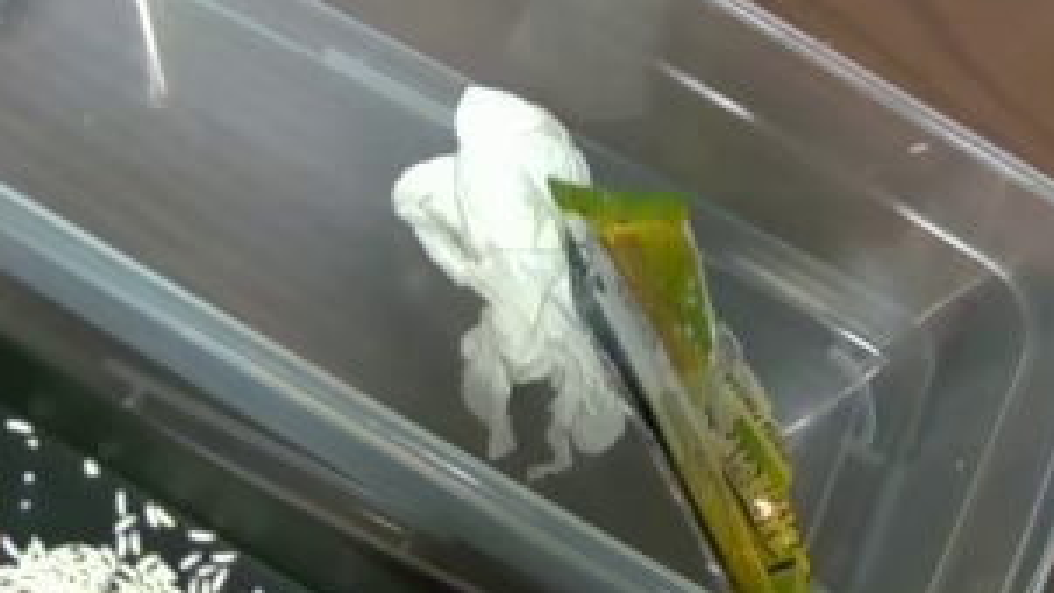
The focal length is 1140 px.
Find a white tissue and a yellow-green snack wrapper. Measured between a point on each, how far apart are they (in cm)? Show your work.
White tissue: at (472, 204), depth: about 31.2 cm
Yellow-green snack wrapper: at (636, 263), depth: about 30.7 cm
Difference in the image plane: about 4.8 cm
Depth difference = 31.2 - 30.7 = 0.5 cm
Straight-line distance = sqrt(difference in the image plane^2 + depth difference^2) = sqrt(4.8^2 + 0.5^2) = 4.8 cm
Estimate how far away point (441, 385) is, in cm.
32.7
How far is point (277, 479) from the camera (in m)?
0.30
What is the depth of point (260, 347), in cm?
22.5
